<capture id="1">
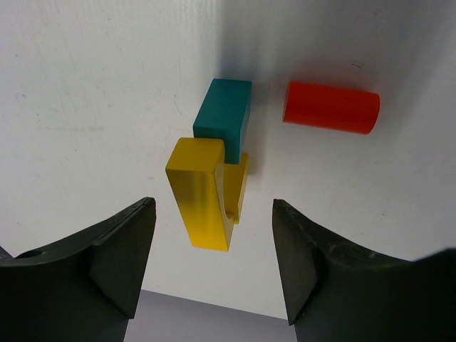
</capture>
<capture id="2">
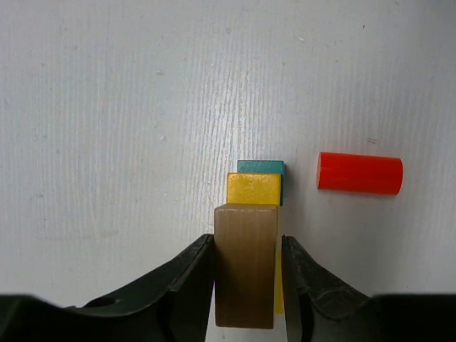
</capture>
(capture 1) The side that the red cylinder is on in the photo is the right.
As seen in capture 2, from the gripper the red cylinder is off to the right.
